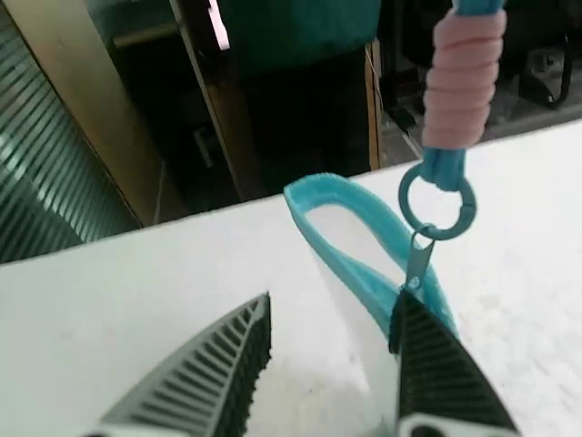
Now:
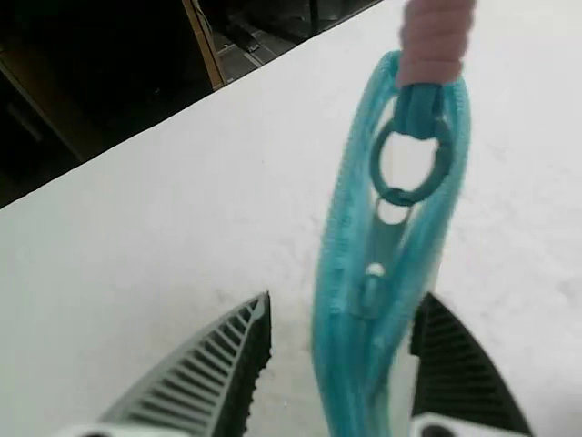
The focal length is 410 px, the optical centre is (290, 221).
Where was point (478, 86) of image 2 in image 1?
out of view
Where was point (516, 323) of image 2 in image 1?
out of view
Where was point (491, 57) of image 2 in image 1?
out of view
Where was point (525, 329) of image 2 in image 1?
out of view
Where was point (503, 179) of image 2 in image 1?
out of view
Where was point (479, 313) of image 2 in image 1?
out of view
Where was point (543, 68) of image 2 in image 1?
out of view
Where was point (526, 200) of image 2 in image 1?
out of view
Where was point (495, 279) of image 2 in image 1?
out of view
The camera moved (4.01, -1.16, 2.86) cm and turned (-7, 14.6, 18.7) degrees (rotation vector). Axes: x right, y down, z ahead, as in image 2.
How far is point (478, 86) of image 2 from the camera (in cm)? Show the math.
Same point in image 1: out of view, so can't triangulate
Depth by eye ≈ 37.6 cm
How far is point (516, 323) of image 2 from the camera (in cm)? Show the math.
Same point in image 1: out of view, so can't triangulate
Depth by eye ≈ 26.6 cm
